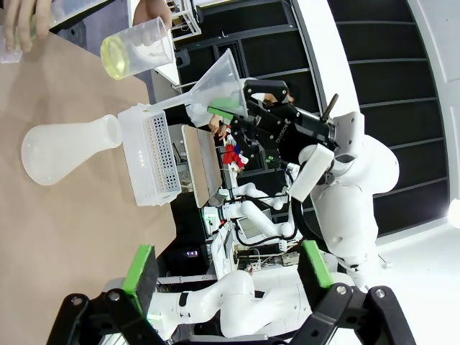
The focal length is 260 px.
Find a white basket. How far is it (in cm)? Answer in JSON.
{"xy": [154, 139], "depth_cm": 86.5}
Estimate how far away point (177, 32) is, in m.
3.997
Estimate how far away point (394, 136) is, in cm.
403.0
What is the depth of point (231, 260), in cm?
239.9
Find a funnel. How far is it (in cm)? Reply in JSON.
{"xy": [218, 90], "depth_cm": 33.1}
